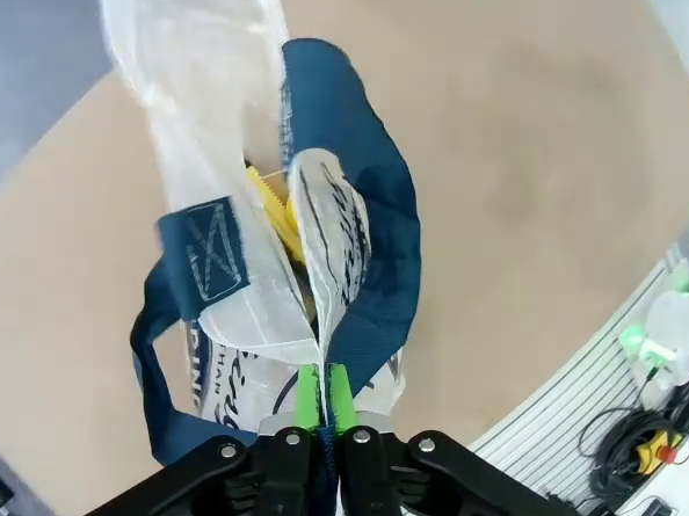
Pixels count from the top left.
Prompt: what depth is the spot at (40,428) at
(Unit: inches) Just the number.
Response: 14.2

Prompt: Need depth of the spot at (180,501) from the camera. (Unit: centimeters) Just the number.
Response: 7.8

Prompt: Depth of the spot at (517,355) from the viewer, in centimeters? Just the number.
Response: 40.0

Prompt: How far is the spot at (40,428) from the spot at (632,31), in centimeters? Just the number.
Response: 84.5

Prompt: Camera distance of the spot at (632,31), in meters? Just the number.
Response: 0.374

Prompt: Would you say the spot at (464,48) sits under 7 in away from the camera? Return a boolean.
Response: False

